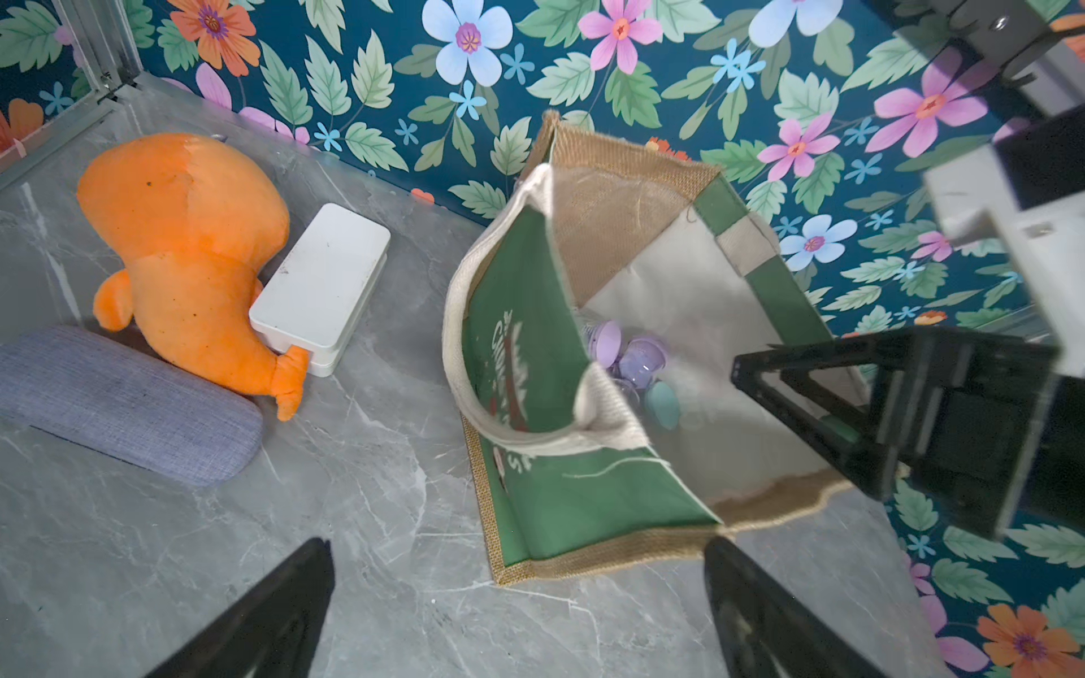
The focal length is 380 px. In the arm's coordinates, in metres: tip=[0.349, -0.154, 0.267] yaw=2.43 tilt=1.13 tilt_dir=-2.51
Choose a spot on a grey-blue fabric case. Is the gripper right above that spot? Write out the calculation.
Grey-blue fabric case: pixel (116, 406)
Going straight down, the gripper lands at: (379, 600)
Gap right in the picture: about -0.189 m
Gap up in the picture: about 0.094 m
Picture right, in the arm's axes = (cos(yaw), sin(yaw)) = (cos(2.43), sin(2.43)) = (-0.757, 0.653)
Picture up, in the arm's axes = (-sin(yaw), cos(yaw)) = (-0.653, -0.757)
Move = gap right * picture right + gap up * picture up = -0.189 * (-0.757, 0.653) + 0.094 * (-0.653, -0.757) = (0.082, -0.195) m
Goal = tip + move = (0.349, -0.154) + (0.082, -0.195) = (0.431, -0.349) m
Length of the move = sqrt(0.082^2 + (-0.195)^2) = 0.212 m
Lined up (within 0.02 m)? 0.212 >= 0.02, so no
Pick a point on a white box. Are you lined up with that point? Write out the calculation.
White box: pixel (323, 282)
Going straight down, the gripper lands at: (379, 600)
Gap right in the picture: about -0.100 m
Gap up in the picture: about 0.212 m
Picture right, in the arm's axes = (cos(yaw), sin(yaw)) = (cos(2.43), sin(2.43)) = (-0.757, 0.653)
Picture up, in the arm's axes = (-sin(yaw), cos(yaw)) = (-0.653, -0.757)
Move = gap right * picture right + gap up * picture up = -0.100 * (-0.757, 0.653) + 0.212 * (-0.653, -0.757) = (-0.063, -0.226) m
Goal = tip + move = (0.349, -0.154) + (-0.063, -0.226) = (0.286, -0.380) m
Length of the move = sqrt((-0.063)^2 + (-0.226)^2) = 0.235 m
Lined up (within 0.02 m)? 0.235 >= 0.02, so no
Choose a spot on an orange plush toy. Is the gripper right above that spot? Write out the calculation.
Orange plush toy: pixel (189, 253)
Going straight down, the gripper lands at: (379, 600)
Gap right in the picture: about -0.186 m
Gap up in the picture: about 0.195 m
Picture right, in the arm's axes = (cos(yaw), sin(yaw)) = (cos(2.43), sin(2.43)) = (-0.757, 0.653)
Picture up, in the arm's axes = (-sin(yaw), cos(yaw)) = (-0.653, -0.757)
Move = gap right * picture right + gap up * picture up = -0.186 * (-0.757, 0.653) + 0.195 * (-0.653, -0.757) = (0.013, -0.269) m
Goal = tip + move = (0.349, -0.154) + (0.013, -0.269) = (0.362, -0.423) m
Length of the move = sqrt(0.013^2 + (-0.269)^2) = 0.269 m
Lined up (within 0.02 m)? 0.269 >= 0.02, so no
